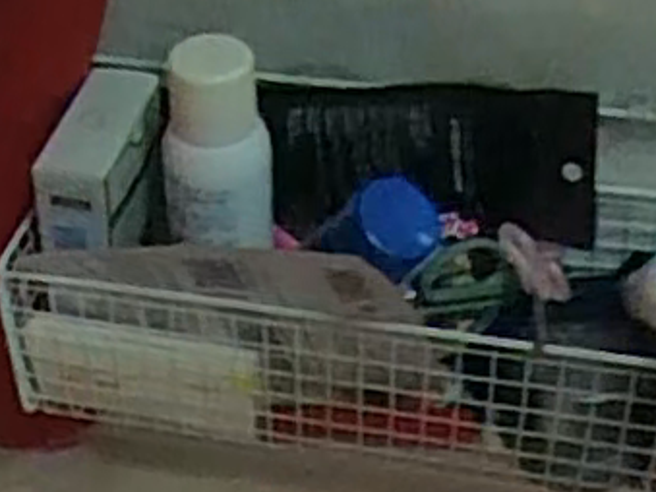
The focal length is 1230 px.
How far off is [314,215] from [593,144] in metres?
0.124

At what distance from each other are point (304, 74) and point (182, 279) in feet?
0.359

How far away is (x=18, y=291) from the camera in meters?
0.499

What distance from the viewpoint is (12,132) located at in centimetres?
59.1

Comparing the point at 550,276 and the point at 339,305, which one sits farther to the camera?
the point at 550,276

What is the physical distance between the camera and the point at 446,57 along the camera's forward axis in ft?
1.751

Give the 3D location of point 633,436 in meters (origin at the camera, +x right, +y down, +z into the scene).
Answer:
(0.116, 0.072, 0.472)

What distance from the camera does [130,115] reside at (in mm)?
521

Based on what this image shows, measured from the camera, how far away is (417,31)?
519 mm

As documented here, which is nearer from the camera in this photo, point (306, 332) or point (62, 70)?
point (306, 332)

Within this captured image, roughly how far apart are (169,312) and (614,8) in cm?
21.8

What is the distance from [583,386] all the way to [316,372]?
0.341ft

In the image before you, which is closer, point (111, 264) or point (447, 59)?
point (111, 264)

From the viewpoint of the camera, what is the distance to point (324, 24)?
53.6 centimetres

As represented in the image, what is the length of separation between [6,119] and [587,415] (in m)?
0.305

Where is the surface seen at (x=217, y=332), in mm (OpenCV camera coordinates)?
(-44, 34, 490)

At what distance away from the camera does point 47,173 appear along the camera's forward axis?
0.483m

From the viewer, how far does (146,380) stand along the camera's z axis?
51.2 cm

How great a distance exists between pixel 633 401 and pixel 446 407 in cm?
7.2

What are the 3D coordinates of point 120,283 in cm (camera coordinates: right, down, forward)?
(-8.2, 1.5, 48.4)

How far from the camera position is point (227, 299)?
1.562 ft
